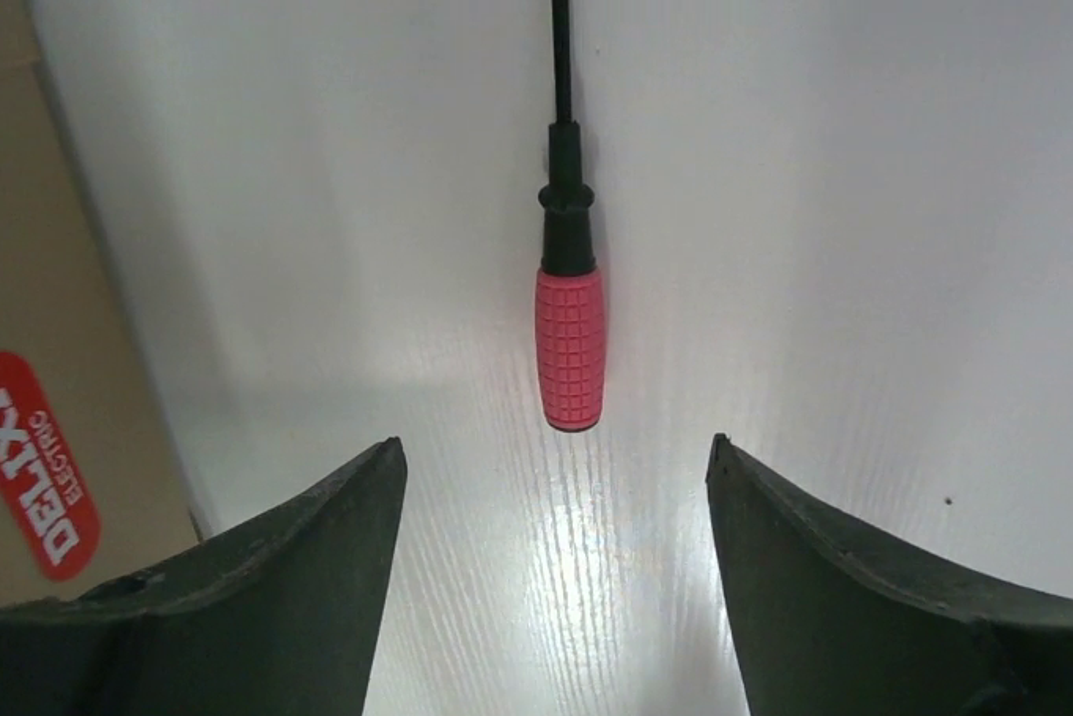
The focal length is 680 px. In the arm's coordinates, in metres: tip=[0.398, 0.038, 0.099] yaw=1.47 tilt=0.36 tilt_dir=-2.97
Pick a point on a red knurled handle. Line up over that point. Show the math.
Red knurled handle: at (568, 298)
Where the gripper would land: (578, 321)
Offset right in the image ~ -0.003 m
Offset up in the image ~ 0.007 m
Image right, in the arm's axes = (cos(yaw), sin(yaw)) = (cos(1.47), sin(1.47)) = (0.101, 0.995)
Image up, in the arm's axes = (-sin(yaw), cos(yaw)) = (-0.995, 0.101)
Move = offset right * image right + offset up * image up = -0.003 * (0.101, 0.995) + 0.007 * (-0.995, 0.101) = (-0.007, -0.002) m
Target = tip + move = (0.398, 0.038) + (-0.007, -0.002) = (0.391, 0.036) m
Distance to move = sqrt((-0.007)**2 + (-0.002)**2) = 0.007 m
Already lined up (within 0.02 m)? 0.007 < 0.02, so yes
